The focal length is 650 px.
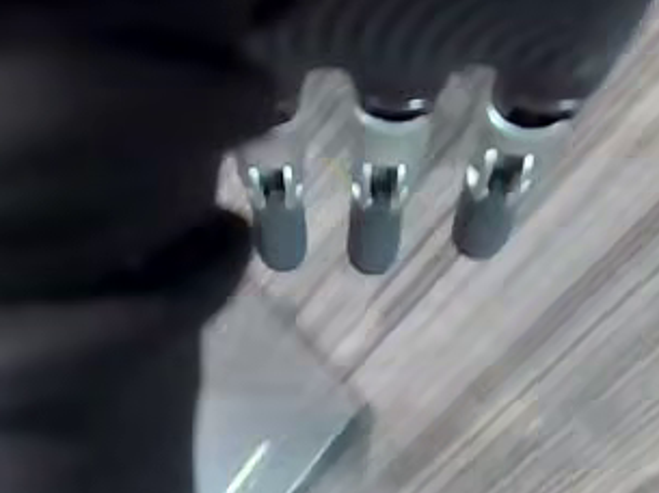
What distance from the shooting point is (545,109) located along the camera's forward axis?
97mm

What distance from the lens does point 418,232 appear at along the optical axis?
66.1 cm

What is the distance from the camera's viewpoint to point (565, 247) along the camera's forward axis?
0.587 m

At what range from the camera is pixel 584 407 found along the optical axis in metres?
0.550

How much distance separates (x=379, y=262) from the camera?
234mm

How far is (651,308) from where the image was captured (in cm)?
54.2

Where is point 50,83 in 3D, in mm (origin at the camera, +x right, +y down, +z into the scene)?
(-19, -11, 47)

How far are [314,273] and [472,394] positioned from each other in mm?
218

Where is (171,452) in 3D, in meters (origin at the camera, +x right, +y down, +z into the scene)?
(-0.016, 0.020, 0.063)

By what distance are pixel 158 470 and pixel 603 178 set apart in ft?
1.921

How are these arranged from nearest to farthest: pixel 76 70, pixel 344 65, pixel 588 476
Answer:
pixel 76 70 < pixel 344 65 < pixel 588 476

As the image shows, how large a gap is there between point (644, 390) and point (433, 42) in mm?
542

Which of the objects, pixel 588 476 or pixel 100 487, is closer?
pixel 100 487

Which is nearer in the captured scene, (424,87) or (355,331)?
(424,87)

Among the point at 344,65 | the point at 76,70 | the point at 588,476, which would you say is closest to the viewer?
the point at 76,70

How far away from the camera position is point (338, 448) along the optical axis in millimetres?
659

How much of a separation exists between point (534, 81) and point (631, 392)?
52.5cm

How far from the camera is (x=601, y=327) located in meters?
0.558

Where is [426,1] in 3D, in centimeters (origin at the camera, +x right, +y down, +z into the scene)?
(1.0, -2.3, 6.9)

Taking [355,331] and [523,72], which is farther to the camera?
[355,331]

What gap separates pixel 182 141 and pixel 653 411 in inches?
22.33

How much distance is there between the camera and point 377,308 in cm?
66.8
